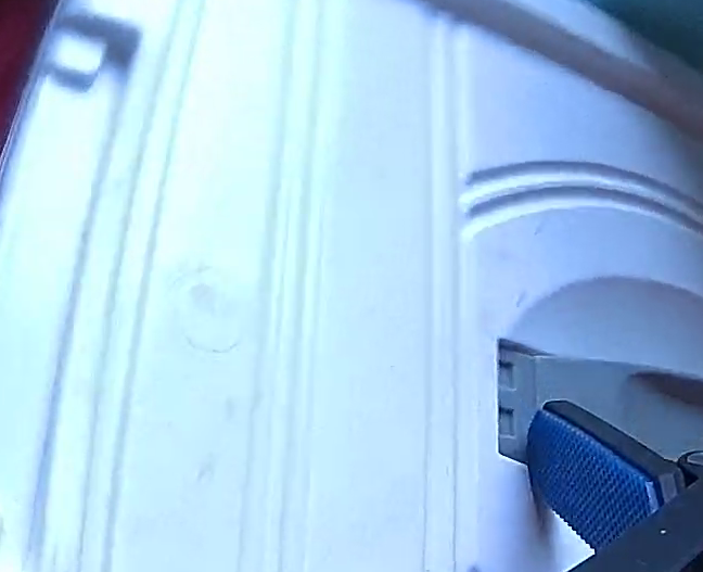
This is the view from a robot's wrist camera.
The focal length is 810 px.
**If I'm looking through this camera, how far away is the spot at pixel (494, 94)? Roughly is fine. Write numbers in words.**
One hundred sixty-nine millimetres

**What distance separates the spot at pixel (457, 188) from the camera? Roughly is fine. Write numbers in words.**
One hundred fifty-seven millimetres

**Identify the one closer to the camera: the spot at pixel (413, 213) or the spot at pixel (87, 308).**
The spot at pixel (87, 308)

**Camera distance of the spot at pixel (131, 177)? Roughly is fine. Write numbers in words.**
One hundred twenty-five millimetres

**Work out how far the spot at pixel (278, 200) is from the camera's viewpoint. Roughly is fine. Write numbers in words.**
One hundred thirty-five millimetres

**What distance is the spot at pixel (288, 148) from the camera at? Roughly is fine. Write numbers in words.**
One hundred thirty-nine millimetres

